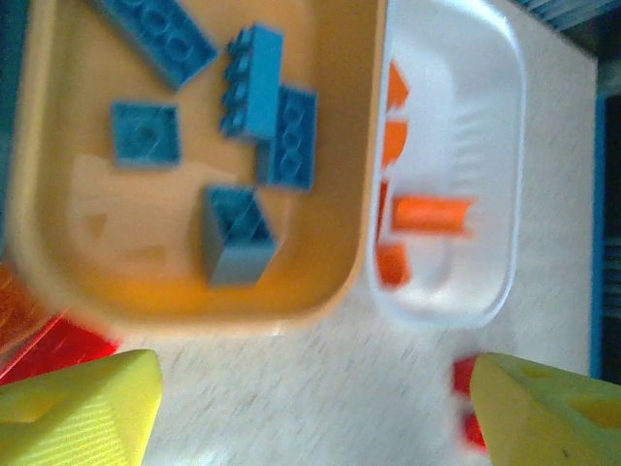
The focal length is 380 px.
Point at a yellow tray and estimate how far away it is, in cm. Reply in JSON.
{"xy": [104, 242], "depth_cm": 19.8}
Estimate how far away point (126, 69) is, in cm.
20.3
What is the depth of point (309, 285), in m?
0.22
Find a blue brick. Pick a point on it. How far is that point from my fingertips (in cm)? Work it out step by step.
Where the fingertips would meet: pixel (315, 371), depth ≈ 9.3 cm
Blue brick: pixel (253, 72), depth ≈ 21.1 cm
Ahead = object depth - fingertip depth = 21.1 - 9.3 = 11.8 cm
Right of the fingertips ≈ -3.3 cm
Down from the fingertips ≈ -12.4 cm
Total distance = √(ahead² + right² + down²) = √(11.8² + (-3.3)² + (-12.4)²) = 17.4 cm
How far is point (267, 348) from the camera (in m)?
0.26
